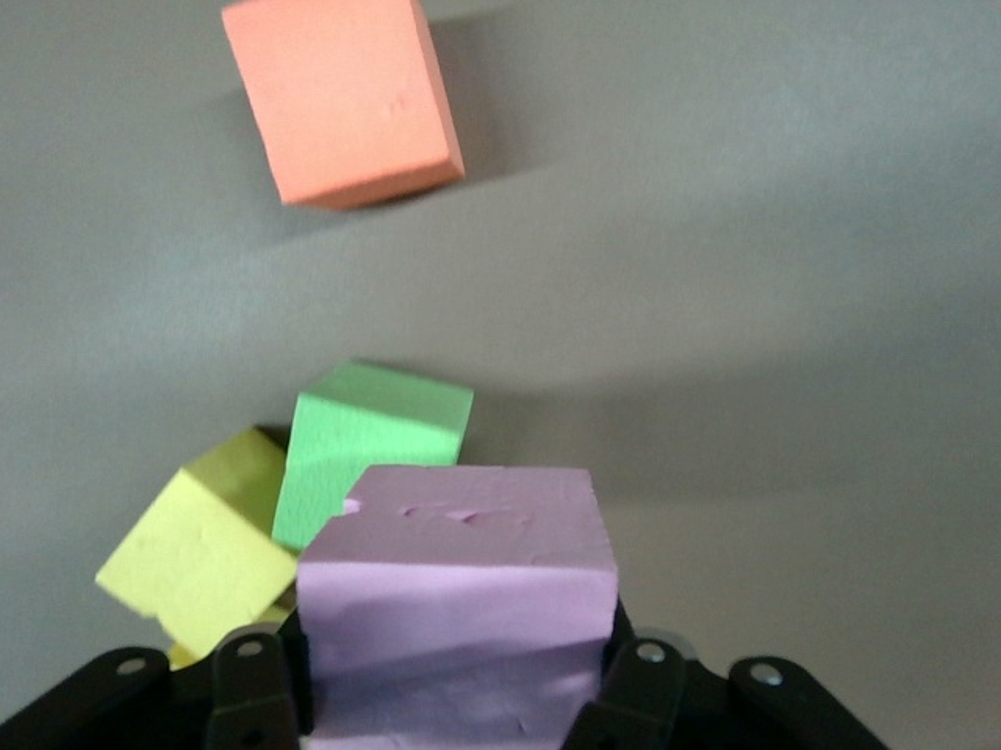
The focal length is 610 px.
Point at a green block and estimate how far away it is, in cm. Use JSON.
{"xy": [366, 414], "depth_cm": 21.8}
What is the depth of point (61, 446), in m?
0.289
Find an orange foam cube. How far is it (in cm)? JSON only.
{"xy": [341, 77], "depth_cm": 19.4}
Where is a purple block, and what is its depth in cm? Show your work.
Location: (457, 569)
Edges: (297, 584), (614, 561)
Size in the image = √((614 - 297)² + (584 - 561)²) = 318 px
True size ≈ 6.3 cm
Depth = focal length · true size / size in the image = 610 · 6.3 / 318 = 12.1 cm
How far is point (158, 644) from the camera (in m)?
0.311
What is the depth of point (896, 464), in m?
0.273
